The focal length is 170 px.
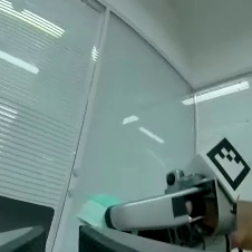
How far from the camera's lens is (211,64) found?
203.2 centimetres

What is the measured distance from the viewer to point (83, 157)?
77.8 cm

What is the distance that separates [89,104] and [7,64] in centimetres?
45.0

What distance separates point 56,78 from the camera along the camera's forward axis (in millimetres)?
762

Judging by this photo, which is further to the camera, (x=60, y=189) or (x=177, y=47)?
(x=177, y=47)

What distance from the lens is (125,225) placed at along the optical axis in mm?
146

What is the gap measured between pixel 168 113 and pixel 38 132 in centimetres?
112.6

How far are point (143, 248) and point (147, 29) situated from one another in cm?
182.8

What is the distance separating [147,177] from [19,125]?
33.71 inches

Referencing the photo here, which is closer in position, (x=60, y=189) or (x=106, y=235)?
(x=106, y=235)

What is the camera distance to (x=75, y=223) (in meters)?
0.676

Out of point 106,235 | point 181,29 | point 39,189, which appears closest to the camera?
point 106,235

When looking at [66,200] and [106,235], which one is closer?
[106,235]

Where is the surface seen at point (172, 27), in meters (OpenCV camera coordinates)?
(0.623, -1.196, 2.060)

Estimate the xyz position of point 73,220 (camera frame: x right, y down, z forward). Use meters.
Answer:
(-0.218, 0.432, 0.671)

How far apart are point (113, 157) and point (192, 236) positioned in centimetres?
77.0

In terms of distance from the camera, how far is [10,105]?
56.9 centimetres

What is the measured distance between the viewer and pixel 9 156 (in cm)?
52.4

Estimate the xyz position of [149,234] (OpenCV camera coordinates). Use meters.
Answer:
(0.032, 0.114, 0.167)

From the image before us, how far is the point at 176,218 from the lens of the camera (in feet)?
0.512

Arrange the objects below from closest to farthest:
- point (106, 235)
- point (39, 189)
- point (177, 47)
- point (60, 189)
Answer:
point (106, 235), point (39, 189), point (60, 189), point (177, 47)

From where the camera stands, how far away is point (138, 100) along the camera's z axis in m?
1.204

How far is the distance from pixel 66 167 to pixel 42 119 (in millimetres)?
241
